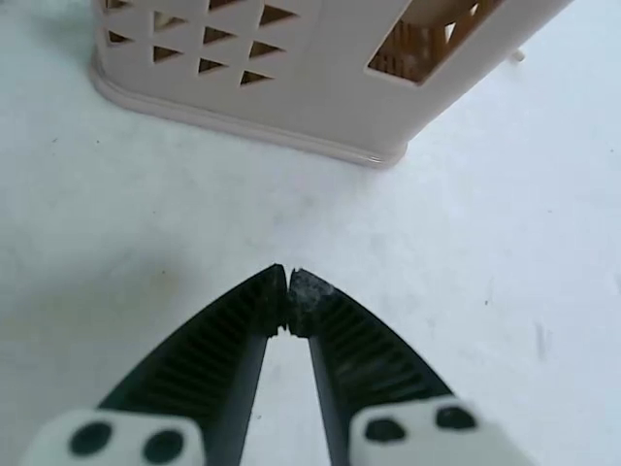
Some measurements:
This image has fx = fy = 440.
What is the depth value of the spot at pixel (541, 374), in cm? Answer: 21.0 cm
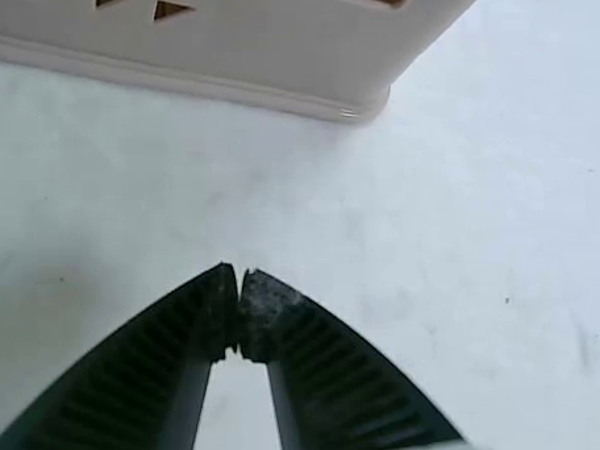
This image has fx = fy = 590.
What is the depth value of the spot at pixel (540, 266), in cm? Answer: 22.7 cm
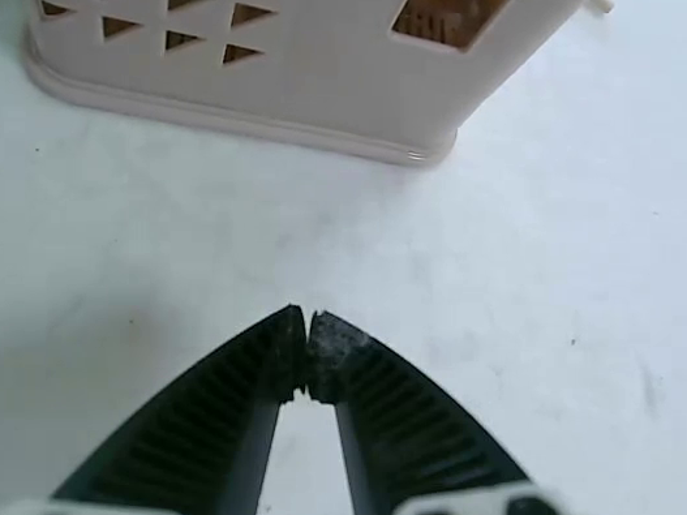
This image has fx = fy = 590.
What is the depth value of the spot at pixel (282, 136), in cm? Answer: 20.1 cm
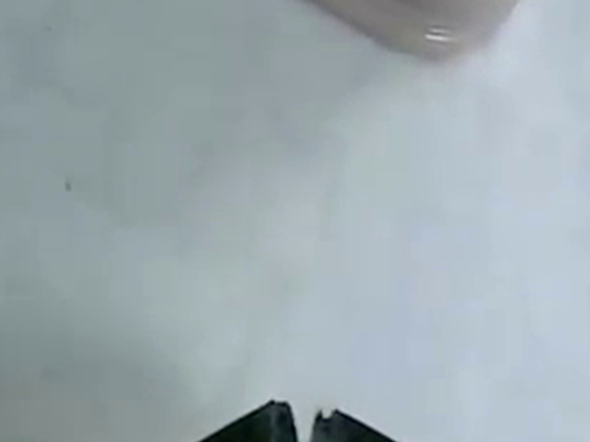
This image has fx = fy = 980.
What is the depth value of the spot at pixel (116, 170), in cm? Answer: 16.4 cm
